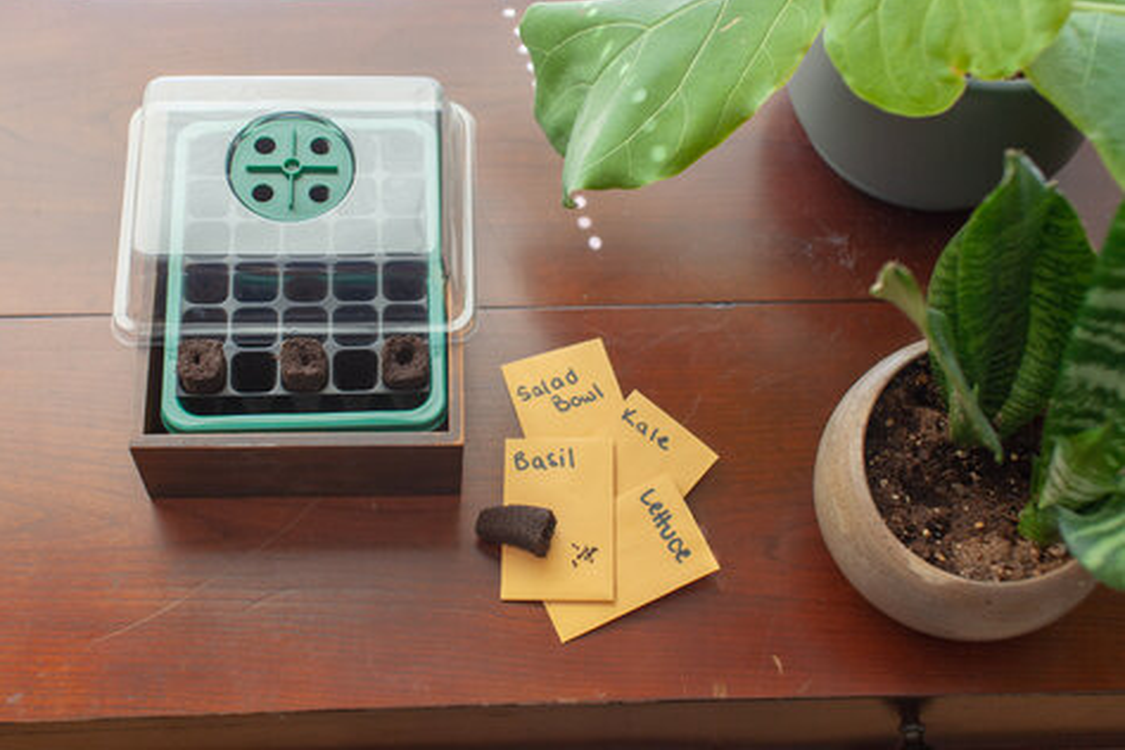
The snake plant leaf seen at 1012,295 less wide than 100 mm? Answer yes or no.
Yes.
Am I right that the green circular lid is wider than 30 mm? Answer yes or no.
Yes.
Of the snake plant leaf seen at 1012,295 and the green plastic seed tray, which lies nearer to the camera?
The snake plant leaf.
